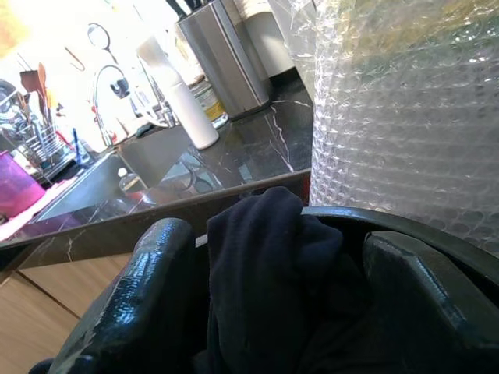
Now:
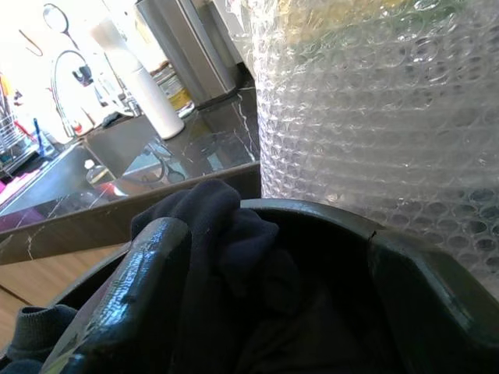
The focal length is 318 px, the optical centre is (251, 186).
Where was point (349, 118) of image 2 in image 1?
[414, 133]
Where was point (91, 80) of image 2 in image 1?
[128, 93]
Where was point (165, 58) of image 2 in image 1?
[202, 73]
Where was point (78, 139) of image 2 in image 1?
[112, 148]
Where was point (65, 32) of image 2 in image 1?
[106, 48]
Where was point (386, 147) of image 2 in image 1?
[449, 160]
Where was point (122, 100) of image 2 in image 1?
[157, 111]
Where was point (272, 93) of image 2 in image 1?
[334, 108]
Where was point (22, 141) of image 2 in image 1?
[61, 149]
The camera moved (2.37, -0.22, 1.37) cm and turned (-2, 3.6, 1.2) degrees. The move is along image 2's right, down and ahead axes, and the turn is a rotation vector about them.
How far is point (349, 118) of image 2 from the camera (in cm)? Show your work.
Match in image 1: (414, 133)
Lens distortion: small
With the camera's turn undone = (414, 133) rotated by (2, -3.6, -1.2) degrees = (389, 120)
Disparity in x = 389 - 349 = 40 px
Pixels from centre = 389 - 251 = 138 px
Depth = (focal length * move right - pixels from centre * move ahead) / disparity = (318 * 2.37 - 138 * 1.37) / 40 = (753.66 - 189.06) / 40 = 564.6 / 40 = 14.1 cm
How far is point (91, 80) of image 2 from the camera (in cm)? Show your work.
Match in image 1: (128, 93)
Lens distortion: small
With the camera's turn undone = (128, 93) rotated by (2, -3.6, -1.2) degrees = (101, 81)
Disparity in x = 101 - 91 = 10 px
Pixels from centre = 101 - 251 = -150 px
Depth = (focal length * move right - pixels from centre * move ahead) / disparity = (318 * 2.37 - (-150) * 1.37) / 10 = (753.66 - (-205.5)) / 10 = 959.16 / 10 = 95.9 cm
